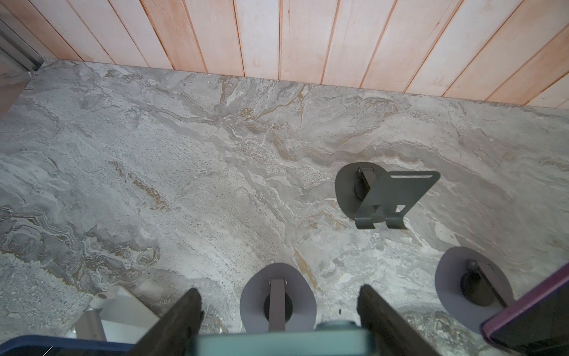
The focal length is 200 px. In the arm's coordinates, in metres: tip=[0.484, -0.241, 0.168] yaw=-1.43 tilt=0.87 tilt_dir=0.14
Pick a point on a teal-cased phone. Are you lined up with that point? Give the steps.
Teal-cased phone: pixel (283, 342)
Where the gripper would land if it went straight down: (277, 286)
Error right in the image ≈ 0.003 m
Error up in the image ≈ -0.010 m
Image right, in the arm's axes = (cos(yaw), sin(yaw)) = (cos(-1.43), sin(-1.43)) = (0.140, -0.990)
Image up, in the arm's axes = (-sin(yaw), cos(yaw)) = (0.990, 0.140)
Move = error right × image right + error up × image up = 0.003 × (0.140, -0.990) + (-0.010) × (0.990, 0.140) = (-0.009, -0.004) m
Target = tip + move = (0.484, -0.241) + (-0.009, -0.004) = (0.475, -0.245) m
Length of the move = √((-0.009)² + (-0.004)²) = 0.010 m
Lined up (within 0.02 m)? 0.010 < 0.02, so yes
